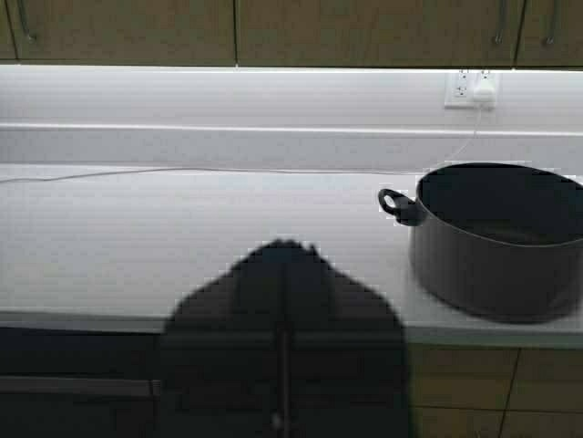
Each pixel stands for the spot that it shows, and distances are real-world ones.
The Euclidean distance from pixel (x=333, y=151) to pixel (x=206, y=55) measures 0.43 m.
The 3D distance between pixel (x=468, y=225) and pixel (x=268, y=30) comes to 0.46 m.
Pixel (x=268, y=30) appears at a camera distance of 0.89 m.
